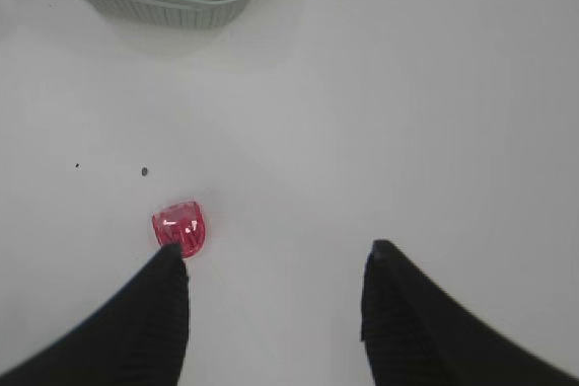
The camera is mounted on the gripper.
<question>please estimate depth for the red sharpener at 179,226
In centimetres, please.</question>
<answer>The depth is 37.5 cm.</answer>
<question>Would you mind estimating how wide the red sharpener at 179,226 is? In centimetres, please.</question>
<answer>Somewhere near 3.6 cm.</answer>
